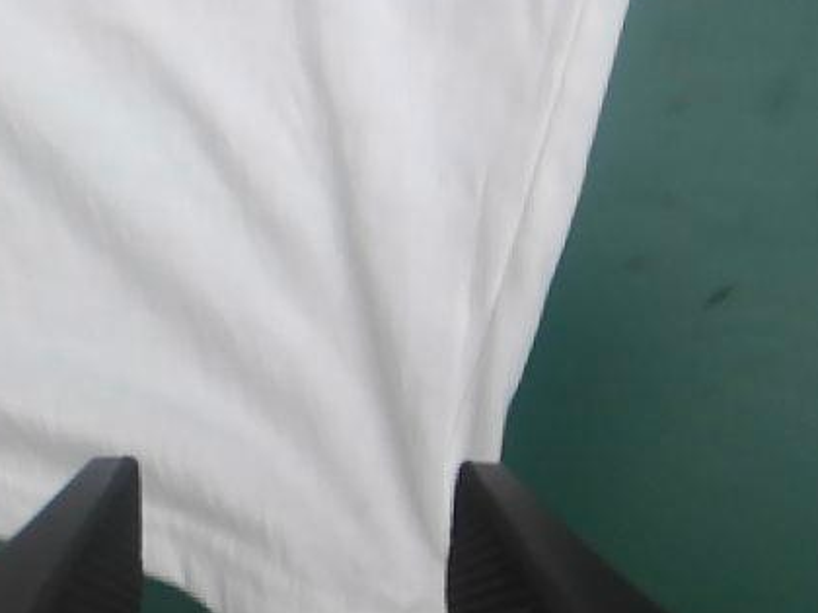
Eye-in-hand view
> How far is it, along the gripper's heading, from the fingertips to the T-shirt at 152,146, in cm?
Estimated 12.9cm.
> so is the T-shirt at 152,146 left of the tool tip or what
yes
